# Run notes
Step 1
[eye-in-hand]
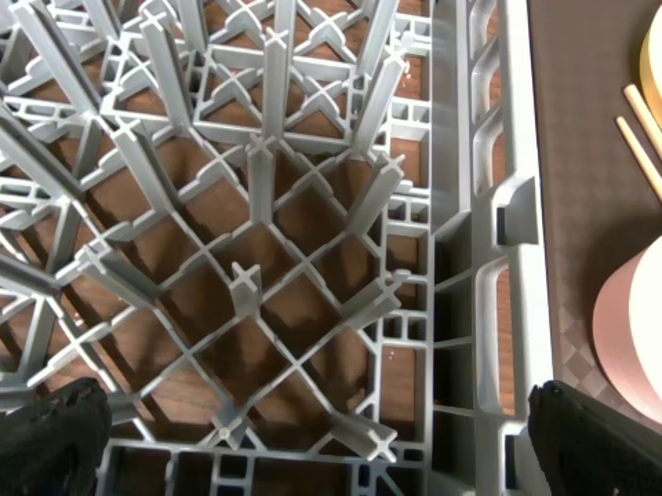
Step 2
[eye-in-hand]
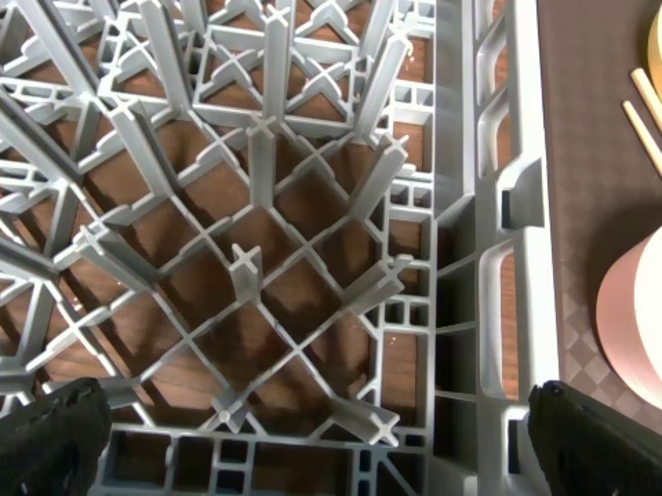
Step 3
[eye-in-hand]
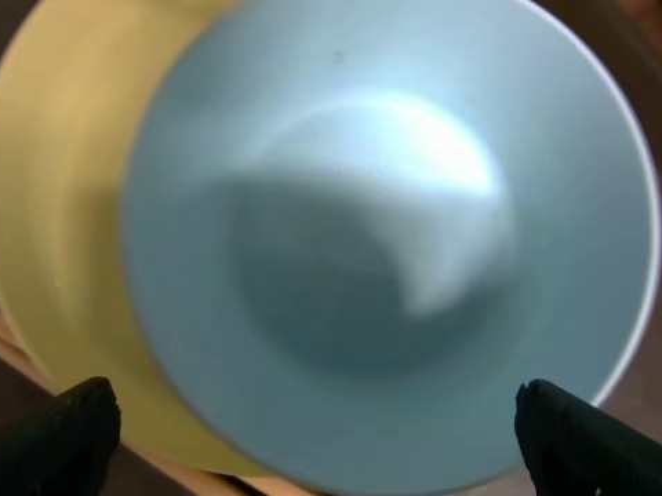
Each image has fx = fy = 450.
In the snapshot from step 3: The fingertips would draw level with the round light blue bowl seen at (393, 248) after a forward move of 2.4 inches.
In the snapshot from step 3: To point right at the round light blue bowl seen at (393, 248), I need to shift 1.0 inches right and 0.3 inches up.
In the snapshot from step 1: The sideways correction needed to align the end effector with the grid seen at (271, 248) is 1.0 inches left.
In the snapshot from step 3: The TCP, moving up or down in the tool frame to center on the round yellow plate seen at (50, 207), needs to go 0.8 inches up.
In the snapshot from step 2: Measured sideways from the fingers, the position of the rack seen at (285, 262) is 0.6 inches left.
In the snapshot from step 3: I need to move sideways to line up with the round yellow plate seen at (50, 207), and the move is 3.4 inches left.
